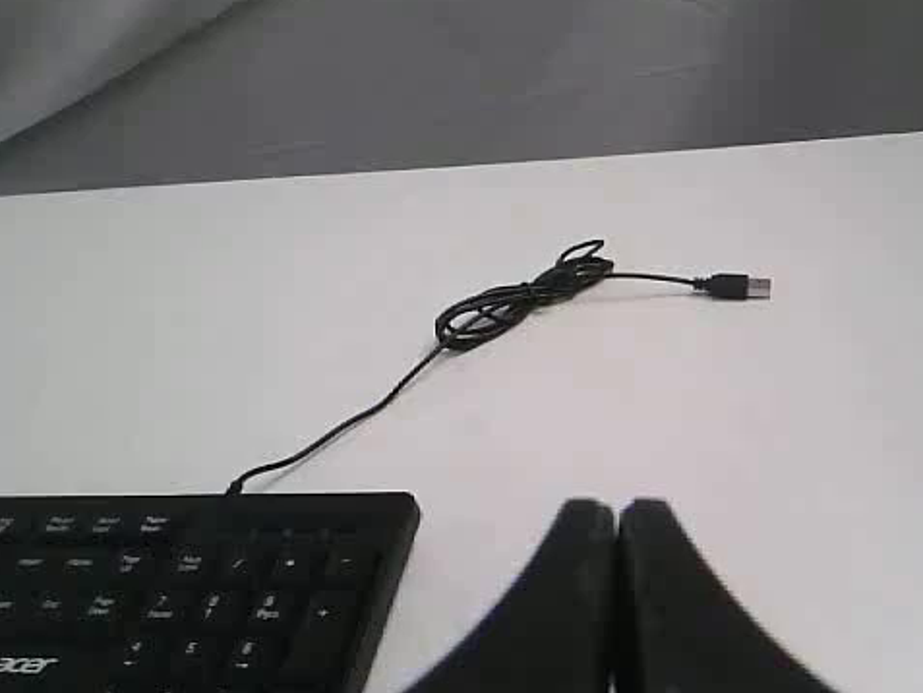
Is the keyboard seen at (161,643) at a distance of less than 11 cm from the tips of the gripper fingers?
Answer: no
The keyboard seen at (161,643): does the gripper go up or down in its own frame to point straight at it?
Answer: down
